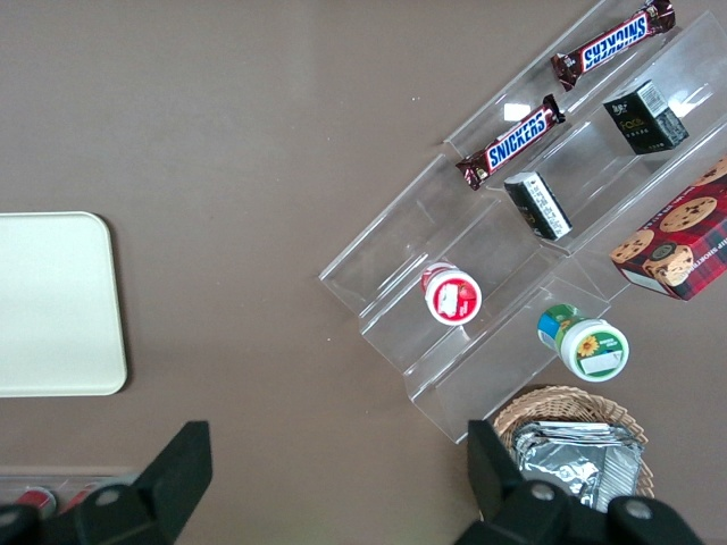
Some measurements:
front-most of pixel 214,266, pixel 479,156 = pixel 479,156
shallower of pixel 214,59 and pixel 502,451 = pixel 502,451
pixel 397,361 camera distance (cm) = 60.4
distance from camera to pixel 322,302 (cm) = 60.9
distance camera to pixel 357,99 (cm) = 56.4
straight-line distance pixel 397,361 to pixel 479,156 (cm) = 28.4
